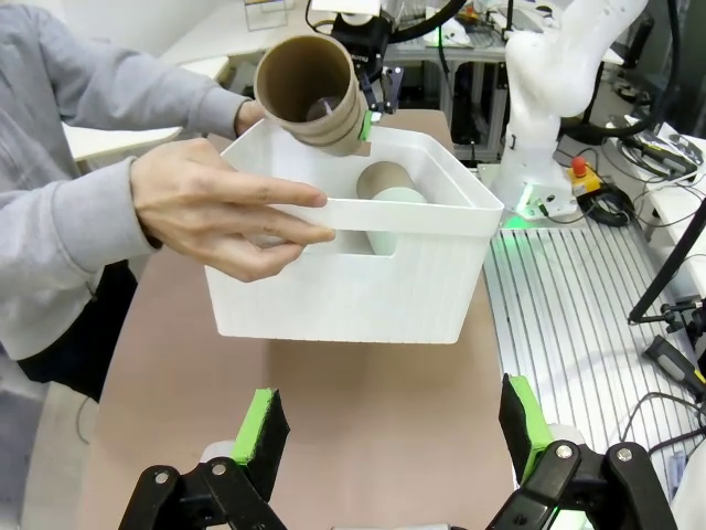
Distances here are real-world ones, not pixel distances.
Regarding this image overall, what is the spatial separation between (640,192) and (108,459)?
1245 mm

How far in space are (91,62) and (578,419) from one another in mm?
984

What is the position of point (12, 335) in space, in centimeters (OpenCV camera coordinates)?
(-59.4, 10.7, 50.6)

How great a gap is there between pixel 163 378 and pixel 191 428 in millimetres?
98

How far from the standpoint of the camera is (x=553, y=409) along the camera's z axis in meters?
0.607

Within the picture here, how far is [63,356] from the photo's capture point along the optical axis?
2.051ft

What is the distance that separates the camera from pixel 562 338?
27.10 inches

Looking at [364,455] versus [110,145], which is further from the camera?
[110,145]

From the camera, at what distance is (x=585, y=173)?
86.9cm

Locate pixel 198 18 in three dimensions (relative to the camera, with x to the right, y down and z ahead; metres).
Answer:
(-1.191, -1.935, 2.440)

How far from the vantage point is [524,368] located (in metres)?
0.661

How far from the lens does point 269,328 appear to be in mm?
380

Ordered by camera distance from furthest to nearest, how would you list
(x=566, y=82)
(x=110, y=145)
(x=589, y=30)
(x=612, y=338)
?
(x=110, y=145)
(x=612, y=338)
(x=566, y=82)
(x=589, y=30)

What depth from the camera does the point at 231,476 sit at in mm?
88

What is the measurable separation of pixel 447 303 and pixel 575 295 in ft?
1.747

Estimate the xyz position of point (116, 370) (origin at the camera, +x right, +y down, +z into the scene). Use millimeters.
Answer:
(-383, 155, 552)

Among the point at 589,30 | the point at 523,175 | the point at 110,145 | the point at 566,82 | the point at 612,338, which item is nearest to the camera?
the point at 589,30

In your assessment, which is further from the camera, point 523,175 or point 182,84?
point 523,175

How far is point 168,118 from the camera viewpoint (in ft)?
1.744

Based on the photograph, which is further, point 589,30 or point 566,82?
point 566,82

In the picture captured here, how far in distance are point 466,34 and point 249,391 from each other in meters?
1.932

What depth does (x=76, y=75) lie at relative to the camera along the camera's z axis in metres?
0.449

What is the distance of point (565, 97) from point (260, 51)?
1.604 meters
